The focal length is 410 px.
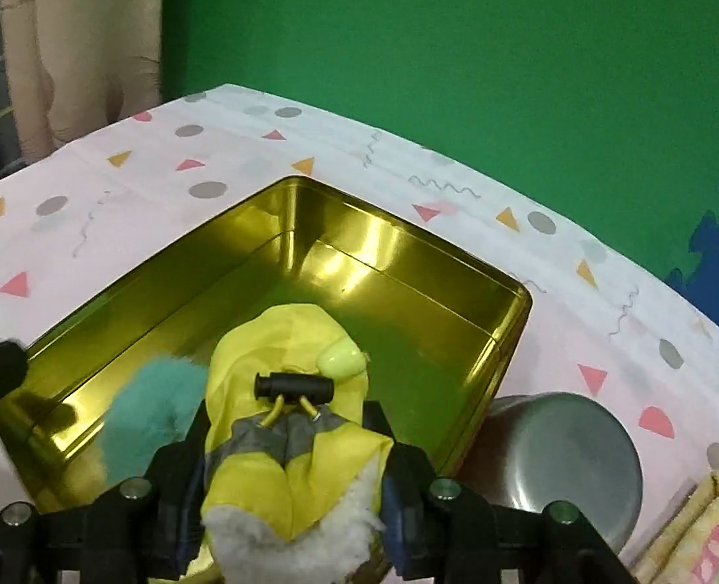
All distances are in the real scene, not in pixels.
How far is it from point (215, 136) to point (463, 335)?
326mm

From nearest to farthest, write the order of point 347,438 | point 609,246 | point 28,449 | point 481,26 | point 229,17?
point 347,438 < point 28,449 < point 481,26 < point 609,246 < point 229,17

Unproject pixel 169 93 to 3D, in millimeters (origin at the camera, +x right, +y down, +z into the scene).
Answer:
(-330, -367, 621)

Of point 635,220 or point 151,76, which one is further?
point 151,76

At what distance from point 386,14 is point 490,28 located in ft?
0.386

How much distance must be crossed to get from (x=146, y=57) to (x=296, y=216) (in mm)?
452

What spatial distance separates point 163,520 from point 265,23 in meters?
0.569

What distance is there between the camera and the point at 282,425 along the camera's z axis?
9.3 centimetres

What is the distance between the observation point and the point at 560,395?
18.4cm

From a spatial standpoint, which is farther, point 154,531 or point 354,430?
point 354,430

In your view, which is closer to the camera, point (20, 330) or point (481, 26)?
point (20, 330)

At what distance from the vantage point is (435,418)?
0.687 ft

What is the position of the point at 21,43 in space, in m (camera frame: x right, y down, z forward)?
(-0.401, -0.323, 0.306)

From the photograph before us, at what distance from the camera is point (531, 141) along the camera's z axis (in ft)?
1.204

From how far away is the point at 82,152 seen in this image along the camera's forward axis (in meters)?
0.352

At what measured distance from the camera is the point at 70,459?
0.499ft

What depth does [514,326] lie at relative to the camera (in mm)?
206

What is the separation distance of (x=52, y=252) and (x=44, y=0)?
1.112 feet

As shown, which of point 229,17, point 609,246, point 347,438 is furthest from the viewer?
point 229,17

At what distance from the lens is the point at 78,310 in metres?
0.160

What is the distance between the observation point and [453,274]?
9.59 inches

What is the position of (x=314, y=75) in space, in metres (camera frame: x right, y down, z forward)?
(-0.047, -0.273, 0.463)

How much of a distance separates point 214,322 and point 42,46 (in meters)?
0.438
